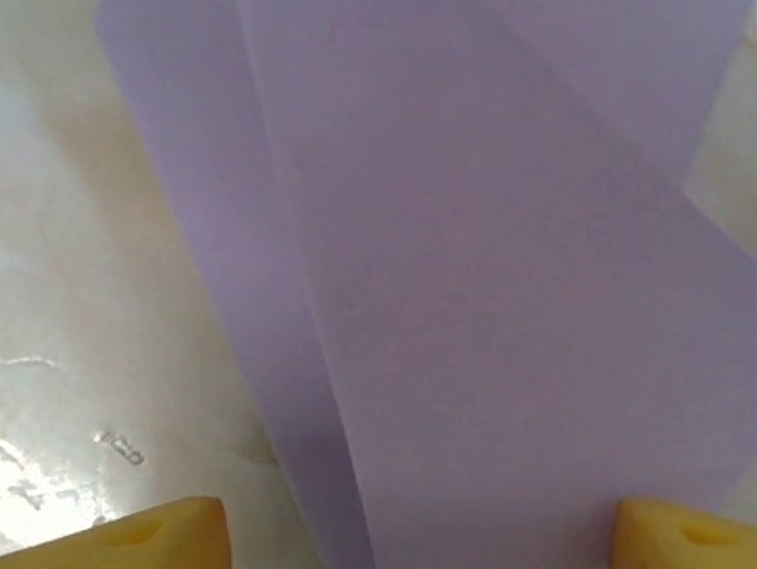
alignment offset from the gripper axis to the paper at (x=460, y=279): 1 centimetre right, 2 centimetres up
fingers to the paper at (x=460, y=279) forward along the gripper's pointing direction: 4 centimetres
